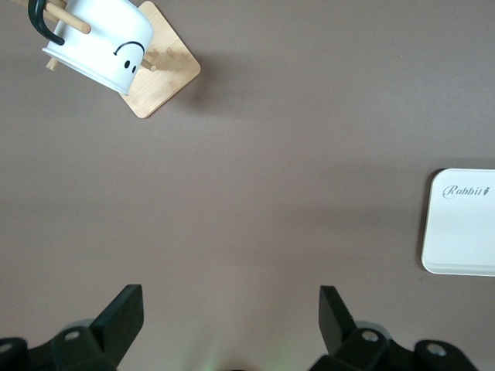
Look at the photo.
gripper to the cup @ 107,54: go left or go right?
Left
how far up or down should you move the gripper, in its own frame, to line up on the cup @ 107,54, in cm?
19.1 cm up
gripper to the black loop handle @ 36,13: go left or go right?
Left
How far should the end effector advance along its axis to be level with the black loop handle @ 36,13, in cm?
13.2 cm
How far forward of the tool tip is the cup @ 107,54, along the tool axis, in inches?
6.6 in
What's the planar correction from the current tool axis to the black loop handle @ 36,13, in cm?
18.8 cm left and 21.5 cm up
